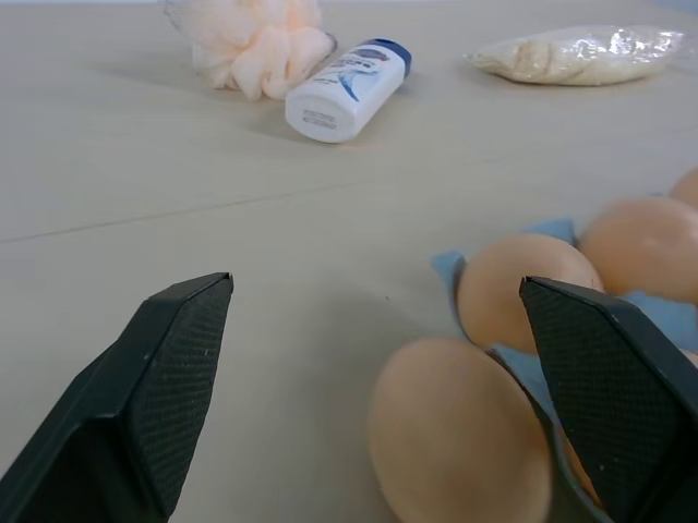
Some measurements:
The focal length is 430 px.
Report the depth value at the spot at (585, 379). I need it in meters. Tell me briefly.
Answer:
From where the picture was taken, the spot at (585, 379) is about 0.075 meters away.
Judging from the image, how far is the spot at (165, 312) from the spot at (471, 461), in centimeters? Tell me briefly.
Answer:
Between the spot at (165, 312) and the spot at (471, 461), the distance is 7.1 centimeters.
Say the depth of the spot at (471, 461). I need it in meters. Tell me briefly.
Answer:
The spot at (471, 461) lies at roughly 0.094 meters from the camera.
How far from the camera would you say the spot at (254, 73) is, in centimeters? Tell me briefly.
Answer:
The spot at (254, 73) sits 30.6 centimeters from the camera.
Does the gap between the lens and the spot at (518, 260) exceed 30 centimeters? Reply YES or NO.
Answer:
NO
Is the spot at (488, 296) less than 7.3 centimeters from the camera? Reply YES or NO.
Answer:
NO
